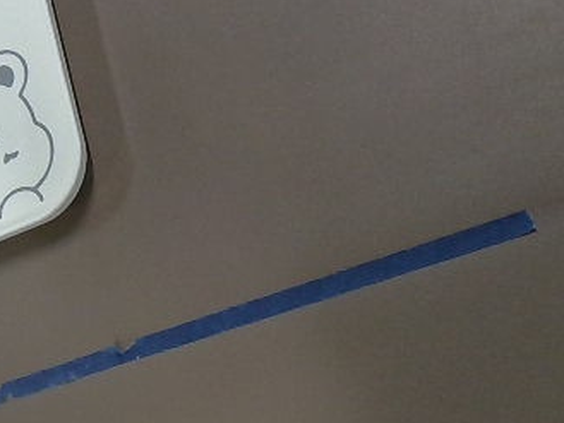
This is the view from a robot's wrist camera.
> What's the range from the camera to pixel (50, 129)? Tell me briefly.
Close to 0.404 m.
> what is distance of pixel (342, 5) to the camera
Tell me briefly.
Approximately 0.371 m.
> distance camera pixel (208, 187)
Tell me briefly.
0.376 m.
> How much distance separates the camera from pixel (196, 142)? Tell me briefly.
0.381 m or so.
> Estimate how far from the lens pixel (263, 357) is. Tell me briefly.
It's 0.354 m away.
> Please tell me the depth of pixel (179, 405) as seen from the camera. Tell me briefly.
Its depth is about 0.362 m.
